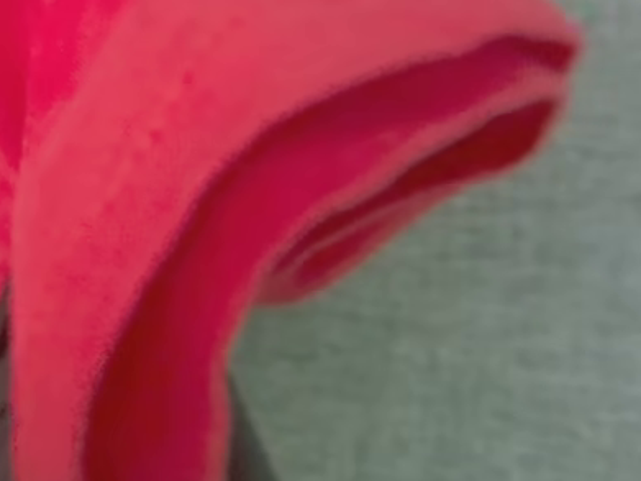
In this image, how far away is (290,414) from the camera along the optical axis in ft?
0.369

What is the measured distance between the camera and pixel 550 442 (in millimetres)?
116

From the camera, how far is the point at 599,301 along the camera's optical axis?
115mm

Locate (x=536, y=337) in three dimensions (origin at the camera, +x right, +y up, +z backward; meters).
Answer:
(0.026, -0.012, -0.114)

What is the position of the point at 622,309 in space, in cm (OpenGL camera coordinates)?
(3.6, -0.8, -11.5)

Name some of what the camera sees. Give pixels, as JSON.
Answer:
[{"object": "red hem", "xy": [290, 105]}]

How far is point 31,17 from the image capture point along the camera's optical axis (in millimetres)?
99

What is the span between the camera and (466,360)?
114mm

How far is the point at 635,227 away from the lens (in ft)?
0.374

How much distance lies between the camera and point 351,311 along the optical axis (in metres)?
0.111

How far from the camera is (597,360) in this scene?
115 millimetres
